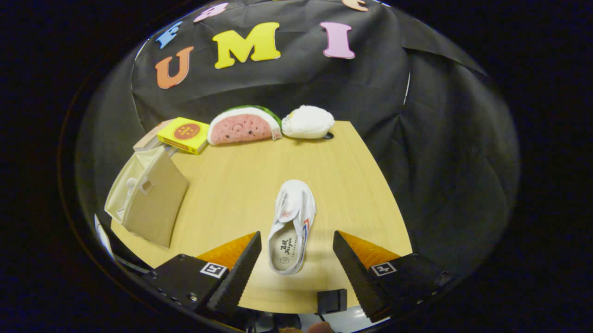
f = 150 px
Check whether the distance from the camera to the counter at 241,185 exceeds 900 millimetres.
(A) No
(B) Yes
A
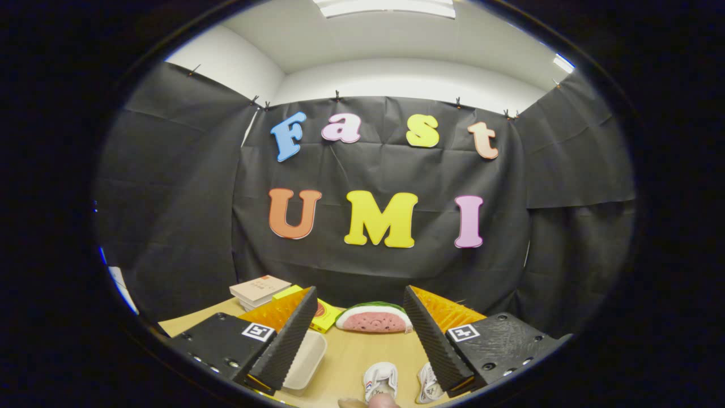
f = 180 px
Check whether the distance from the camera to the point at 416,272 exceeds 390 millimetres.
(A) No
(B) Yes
B
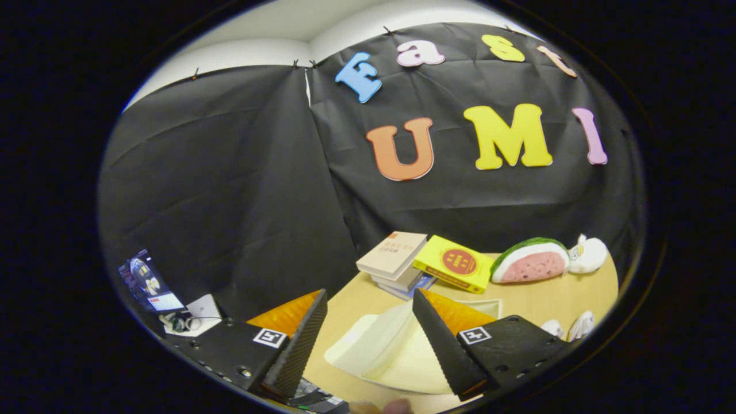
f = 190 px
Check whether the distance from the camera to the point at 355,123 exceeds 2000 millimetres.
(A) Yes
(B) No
B
